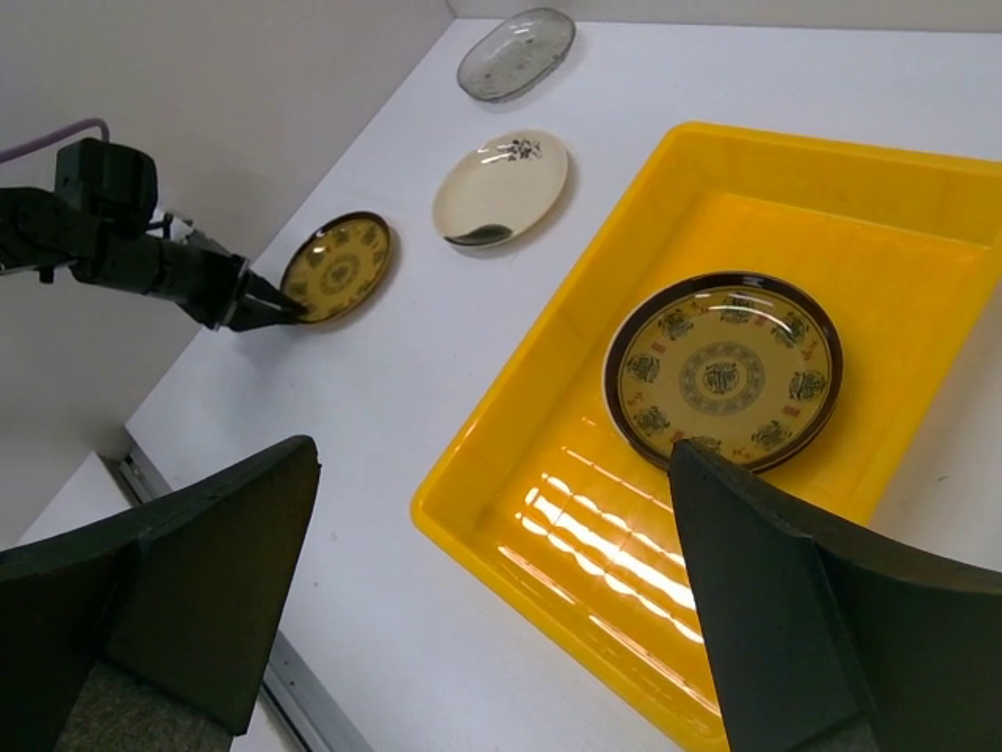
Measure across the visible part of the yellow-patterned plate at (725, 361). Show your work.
Physical span: about 15.2 cm
Opposite edges: (605, 367), (841, 375)
Span in pixels = sqrt((841 - 605)^2 + (375 - 367)^2) = 236 px
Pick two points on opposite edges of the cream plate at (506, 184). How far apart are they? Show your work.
Physical span: about 15.1 cm
Opposite edges: (436, 228), (565, 152)
Span in pixels = sqrt((565 - 436)^2 + (228 - 152)^2) = 150 px
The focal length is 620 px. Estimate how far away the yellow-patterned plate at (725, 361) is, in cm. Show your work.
Depth = focal length * physical span / span in pixels = 620 * 15.2 / 236 = 39.9 cm
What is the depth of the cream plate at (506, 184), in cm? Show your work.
Depth = focal length * physical span / span in pixels = 620 * 15.1 / 150 = 62.4 cm
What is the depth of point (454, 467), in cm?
42.8
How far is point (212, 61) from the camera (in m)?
0.671
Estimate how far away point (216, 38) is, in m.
0.665
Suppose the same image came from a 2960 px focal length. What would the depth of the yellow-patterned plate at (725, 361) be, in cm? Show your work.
Depth = focal length * physical span / span in pixels = 2960 * 15.2 / 236 = 190.6 cm
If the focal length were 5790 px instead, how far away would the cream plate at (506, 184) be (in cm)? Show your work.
Depth = focal length * physical span / span in pixels = 5790 * 15.1 / 150 = 582.9 cm
